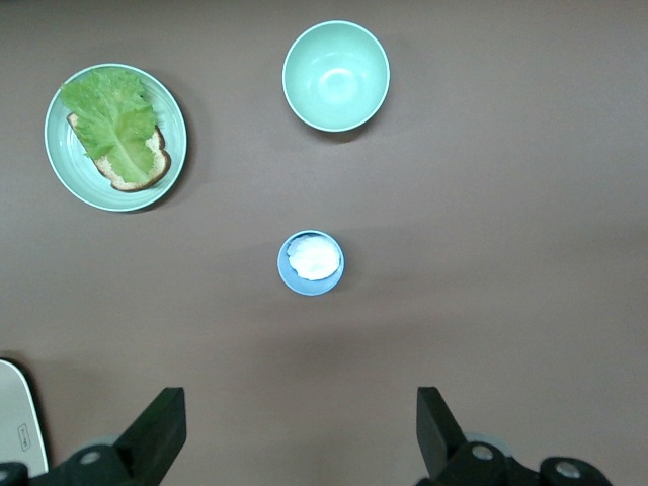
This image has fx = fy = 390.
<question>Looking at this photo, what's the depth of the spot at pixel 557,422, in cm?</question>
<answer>58.9 centimetres</answer>
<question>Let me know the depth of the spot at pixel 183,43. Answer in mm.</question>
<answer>544 millimetres</answer>
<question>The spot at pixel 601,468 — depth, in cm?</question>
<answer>59.4 centimetres</answer>
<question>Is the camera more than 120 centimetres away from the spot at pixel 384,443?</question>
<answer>no</answer>
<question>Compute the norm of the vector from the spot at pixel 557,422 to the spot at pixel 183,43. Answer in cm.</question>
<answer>77.9 centimetres</answer>
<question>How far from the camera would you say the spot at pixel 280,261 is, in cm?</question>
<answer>53.7 centimetres</answer>
